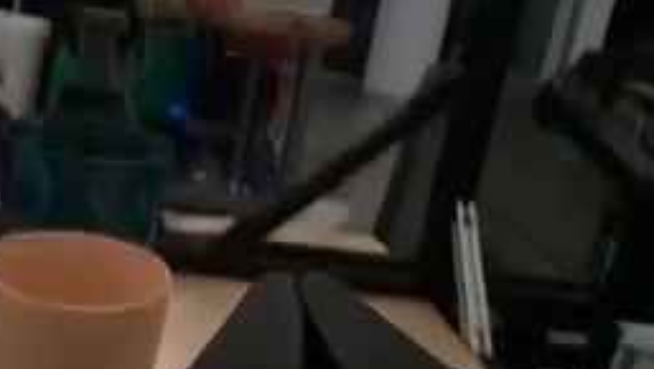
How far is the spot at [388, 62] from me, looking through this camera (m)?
Approximately 5.609m
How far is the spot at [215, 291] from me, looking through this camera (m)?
Approximately 0.778m
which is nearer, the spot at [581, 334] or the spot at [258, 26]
The spot at [581, 334]
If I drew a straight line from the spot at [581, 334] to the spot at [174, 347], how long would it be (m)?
Approximately 0.470m
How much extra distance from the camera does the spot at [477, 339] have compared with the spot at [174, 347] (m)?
Approximately 0.132m
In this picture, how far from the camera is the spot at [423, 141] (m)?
Approximately 0.855m
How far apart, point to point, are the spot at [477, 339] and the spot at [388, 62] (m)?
Approximately 4.932m
